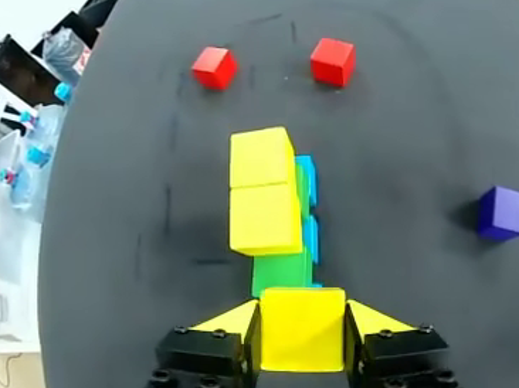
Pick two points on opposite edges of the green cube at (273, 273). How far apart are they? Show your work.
Physical size ~ 3.2 cm
Edges: (253, 277), (310, 267)
Size in the image = sqrt((310 - 253)**2 + (277 - 267)**2) = 58 px
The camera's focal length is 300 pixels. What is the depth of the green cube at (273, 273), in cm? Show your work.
Depth = focal length * physical size / size in the image = 300 * 3.2 / 58 = 16.6 cm
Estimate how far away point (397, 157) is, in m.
0.23
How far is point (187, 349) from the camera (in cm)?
7.5
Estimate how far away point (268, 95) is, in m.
0.27
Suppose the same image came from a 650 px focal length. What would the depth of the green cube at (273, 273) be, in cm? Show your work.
Depth = focal length * physical size / size in the image = 650 * 3.2 / 58 = 35.9 cm
